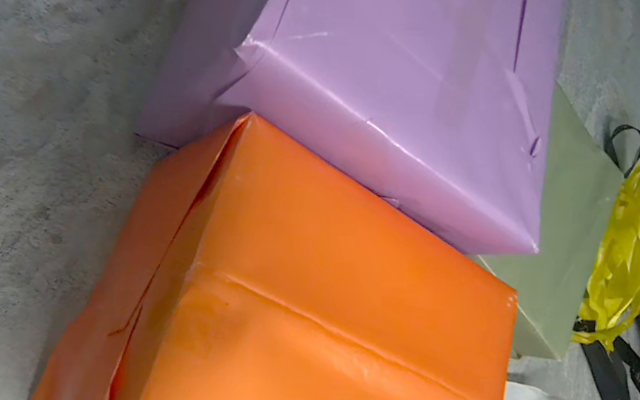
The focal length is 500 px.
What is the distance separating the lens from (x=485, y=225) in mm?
229

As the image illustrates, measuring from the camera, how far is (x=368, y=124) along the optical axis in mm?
187

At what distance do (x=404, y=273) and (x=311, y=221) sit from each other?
4.9cm

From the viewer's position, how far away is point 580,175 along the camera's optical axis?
1.361ft

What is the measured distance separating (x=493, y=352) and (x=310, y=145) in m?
0.121

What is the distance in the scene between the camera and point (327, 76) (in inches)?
6.92

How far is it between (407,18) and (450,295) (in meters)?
0.112

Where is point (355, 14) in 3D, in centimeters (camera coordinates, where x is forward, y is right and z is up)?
(18.7, 1.3, 6.6)

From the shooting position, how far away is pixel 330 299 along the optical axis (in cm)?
18.5

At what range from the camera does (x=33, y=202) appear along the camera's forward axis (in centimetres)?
22.8

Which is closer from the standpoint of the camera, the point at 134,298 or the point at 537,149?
the point at 134,298

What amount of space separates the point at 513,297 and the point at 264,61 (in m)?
0.166

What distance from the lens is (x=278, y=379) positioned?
0.554 ft

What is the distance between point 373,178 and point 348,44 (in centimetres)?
5.5

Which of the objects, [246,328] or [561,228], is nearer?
[246,328]

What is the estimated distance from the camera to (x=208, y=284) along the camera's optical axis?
159mm

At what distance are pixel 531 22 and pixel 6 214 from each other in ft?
0.898

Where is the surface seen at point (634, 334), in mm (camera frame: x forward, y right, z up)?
(571, 331, -132)

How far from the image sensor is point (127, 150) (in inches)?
10.14

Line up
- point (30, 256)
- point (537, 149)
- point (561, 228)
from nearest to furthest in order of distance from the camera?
point (30, 256), point (537, 149), point (561, 228)

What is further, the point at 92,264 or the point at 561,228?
the point at 561,228

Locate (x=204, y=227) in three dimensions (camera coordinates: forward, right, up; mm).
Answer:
(163, -39, -8)

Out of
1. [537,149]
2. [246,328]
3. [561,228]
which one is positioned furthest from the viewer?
[561,228]
